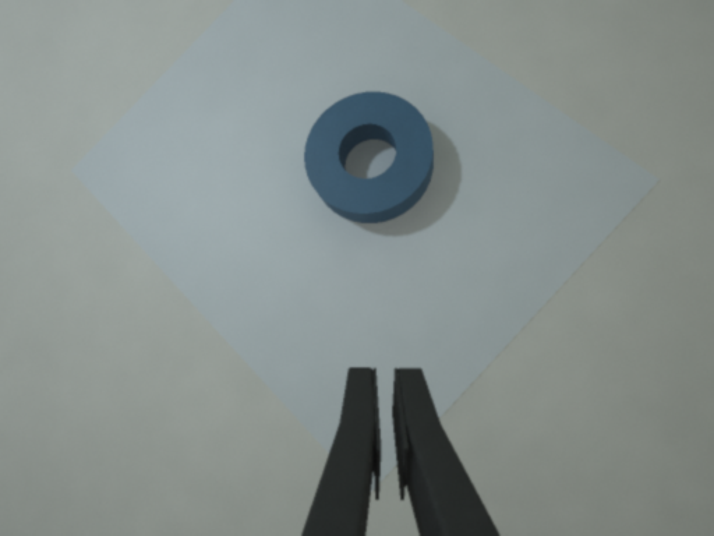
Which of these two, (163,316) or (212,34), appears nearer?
(163,316)

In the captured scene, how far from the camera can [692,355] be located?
22.9cm

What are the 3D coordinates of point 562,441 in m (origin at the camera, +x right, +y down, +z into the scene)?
(0.100, 0.085, 0.231)

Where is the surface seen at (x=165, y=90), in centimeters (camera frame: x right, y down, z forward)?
(-12.7, -11.8, 31.4)

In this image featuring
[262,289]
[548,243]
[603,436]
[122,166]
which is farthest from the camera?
[122,166]

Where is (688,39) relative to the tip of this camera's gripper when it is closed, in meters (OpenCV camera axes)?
(0.173, -0.162, 0.114)

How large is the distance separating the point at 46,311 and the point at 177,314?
9.0 cm

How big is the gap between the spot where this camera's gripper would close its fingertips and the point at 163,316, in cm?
18.5

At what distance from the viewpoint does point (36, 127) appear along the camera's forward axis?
1.074ft

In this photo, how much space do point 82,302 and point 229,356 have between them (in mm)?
104

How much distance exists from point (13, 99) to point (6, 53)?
40mm

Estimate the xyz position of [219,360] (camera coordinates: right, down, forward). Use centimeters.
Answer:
(-7.8, 5.3, 27.1)

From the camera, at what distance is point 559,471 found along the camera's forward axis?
0.752ft

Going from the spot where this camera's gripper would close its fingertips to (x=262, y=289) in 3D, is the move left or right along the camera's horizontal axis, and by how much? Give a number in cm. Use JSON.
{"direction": "left", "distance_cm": 6.3}

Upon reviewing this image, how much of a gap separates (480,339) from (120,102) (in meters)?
0.278

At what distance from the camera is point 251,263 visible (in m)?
0.279

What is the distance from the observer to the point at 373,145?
0.917ft

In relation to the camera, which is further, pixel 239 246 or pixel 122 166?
pixel 122 166

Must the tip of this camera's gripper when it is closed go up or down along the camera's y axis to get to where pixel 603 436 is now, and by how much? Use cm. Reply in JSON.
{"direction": "down", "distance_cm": 4.3}

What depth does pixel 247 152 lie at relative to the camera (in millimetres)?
294

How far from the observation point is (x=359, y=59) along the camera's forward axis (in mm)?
293

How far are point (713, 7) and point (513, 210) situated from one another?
0.157m

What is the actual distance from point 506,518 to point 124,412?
0.707 ft

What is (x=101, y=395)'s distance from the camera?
0.280 meters

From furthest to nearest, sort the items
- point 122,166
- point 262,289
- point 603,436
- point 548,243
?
point 122,166, point 262,289, point 548,243, point 603,436

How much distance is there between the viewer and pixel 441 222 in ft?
0.863
